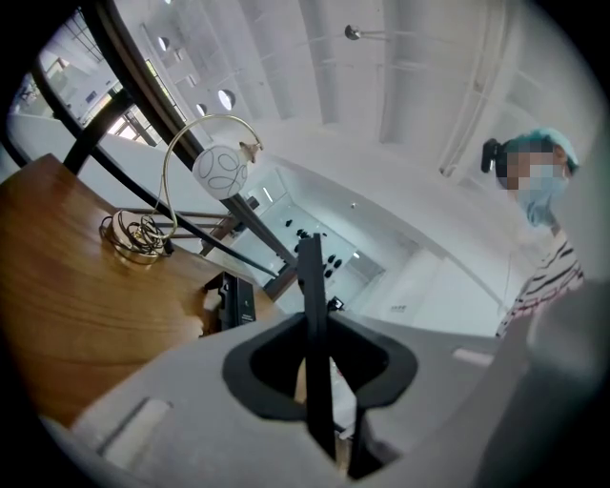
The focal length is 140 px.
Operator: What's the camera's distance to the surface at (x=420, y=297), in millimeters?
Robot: 1507 mm
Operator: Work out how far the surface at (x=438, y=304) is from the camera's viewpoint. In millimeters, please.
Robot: 1171 mm
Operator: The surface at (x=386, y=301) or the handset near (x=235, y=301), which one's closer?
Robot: the handset near (x=235, y=301)
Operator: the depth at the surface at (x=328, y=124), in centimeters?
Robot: 302 cm
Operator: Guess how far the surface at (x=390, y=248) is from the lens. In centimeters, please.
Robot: 356 cm
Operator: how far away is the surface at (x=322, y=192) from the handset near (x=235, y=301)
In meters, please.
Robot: 4.32 m
